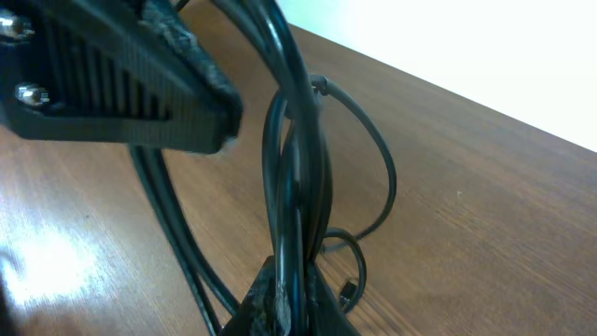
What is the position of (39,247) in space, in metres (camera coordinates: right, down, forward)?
(-0.377, 0.119, 0.441)

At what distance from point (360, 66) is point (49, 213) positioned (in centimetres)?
62.4

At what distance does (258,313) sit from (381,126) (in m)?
0.501

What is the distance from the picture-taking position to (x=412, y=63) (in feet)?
1.951

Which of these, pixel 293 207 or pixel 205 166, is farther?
pixel 205 166

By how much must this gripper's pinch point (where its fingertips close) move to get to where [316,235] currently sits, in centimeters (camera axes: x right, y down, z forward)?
(0.7, -1.3, 0.2)

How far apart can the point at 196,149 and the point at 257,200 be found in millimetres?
374

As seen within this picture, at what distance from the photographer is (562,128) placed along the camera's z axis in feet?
1.520

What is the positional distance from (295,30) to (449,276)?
0.656m

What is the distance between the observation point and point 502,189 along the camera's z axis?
0.427m

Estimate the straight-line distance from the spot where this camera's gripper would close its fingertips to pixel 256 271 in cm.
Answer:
31.3

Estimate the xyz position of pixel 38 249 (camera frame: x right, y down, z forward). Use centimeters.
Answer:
(-37.7, 12.1, 43.9)

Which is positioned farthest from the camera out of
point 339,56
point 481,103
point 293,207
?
point 339,56

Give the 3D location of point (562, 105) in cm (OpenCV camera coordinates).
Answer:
(39.6, -9.0, 44.5)

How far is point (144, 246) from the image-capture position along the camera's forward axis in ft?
1.394

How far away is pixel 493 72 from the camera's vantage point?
0.491 m

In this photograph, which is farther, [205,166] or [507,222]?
[205,166]

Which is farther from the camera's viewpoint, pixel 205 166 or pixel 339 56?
pixel 339 56

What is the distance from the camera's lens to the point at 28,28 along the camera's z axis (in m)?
0.081

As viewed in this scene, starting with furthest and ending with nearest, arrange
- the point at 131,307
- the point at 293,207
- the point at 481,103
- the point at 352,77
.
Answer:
the point at 352,77, the point at 481,103, the point at 131,307, the point at 293,207

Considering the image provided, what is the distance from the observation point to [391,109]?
1.808 ft

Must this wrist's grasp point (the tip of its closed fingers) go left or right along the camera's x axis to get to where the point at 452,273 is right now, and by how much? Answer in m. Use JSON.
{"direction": "right", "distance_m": 0.189}

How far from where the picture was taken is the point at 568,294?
336mm

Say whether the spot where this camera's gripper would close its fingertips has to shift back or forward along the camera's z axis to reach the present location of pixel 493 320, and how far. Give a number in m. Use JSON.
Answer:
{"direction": "forward", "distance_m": 0.232}

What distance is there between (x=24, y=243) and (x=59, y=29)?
524mm

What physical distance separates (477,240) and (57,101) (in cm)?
43.7

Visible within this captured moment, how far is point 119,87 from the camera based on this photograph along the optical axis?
0.085 metres
